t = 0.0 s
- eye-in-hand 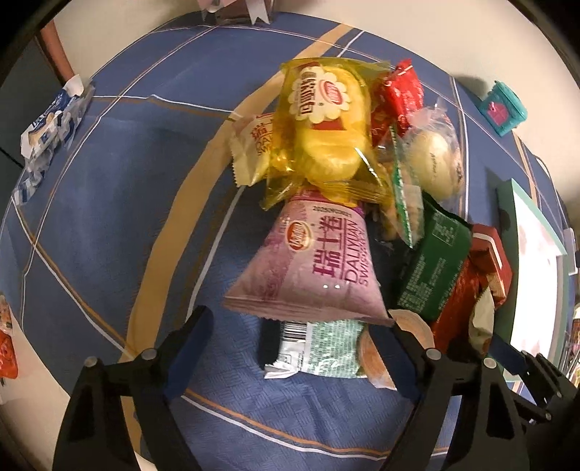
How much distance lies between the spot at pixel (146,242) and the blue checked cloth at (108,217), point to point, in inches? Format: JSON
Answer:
{"answer_in": 2.1}
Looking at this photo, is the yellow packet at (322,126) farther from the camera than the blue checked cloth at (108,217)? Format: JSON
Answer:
{"answer": false}
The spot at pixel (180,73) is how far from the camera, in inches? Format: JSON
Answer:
{"answer_in": 7.4}
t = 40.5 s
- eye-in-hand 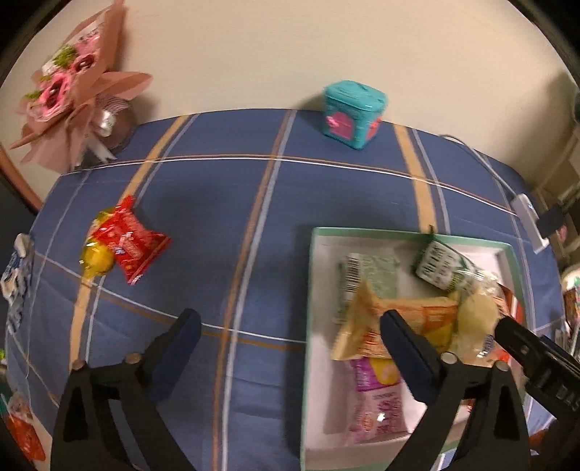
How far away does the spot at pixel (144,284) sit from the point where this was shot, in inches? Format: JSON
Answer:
{"answer_in": 8.4}
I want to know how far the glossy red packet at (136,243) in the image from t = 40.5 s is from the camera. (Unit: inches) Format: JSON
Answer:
{"answer_in": 8.0}
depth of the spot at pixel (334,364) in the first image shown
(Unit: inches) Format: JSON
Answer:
{"answer_in": 4.4}
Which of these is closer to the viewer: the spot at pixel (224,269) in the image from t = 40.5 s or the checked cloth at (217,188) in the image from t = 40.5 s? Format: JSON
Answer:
{"answer": "spot at pixel (224,269) in the image from t = 40.5 s"}
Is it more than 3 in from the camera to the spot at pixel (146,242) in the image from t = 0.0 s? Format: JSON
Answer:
{"answer": true}
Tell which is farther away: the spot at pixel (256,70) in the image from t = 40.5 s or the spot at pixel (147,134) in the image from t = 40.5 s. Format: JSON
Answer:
{"answer": "spot at pixel (147,134) in the image from t = 40.5 s"}
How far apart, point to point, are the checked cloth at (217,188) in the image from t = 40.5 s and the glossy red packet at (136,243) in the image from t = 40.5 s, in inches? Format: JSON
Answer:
{"answer_in": 4.9}
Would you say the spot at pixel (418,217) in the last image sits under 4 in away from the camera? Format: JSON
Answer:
{"answer": false}
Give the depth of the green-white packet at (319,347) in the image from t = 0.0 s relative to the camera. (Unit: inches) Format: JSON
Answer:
{"answer_in": 4.4}
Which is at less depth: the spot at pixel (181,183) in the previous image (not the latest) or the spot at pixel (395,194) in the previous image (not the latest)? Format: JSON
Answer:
{"answer": "spot at pixel (395,194) in the previous image (not the latest)"}
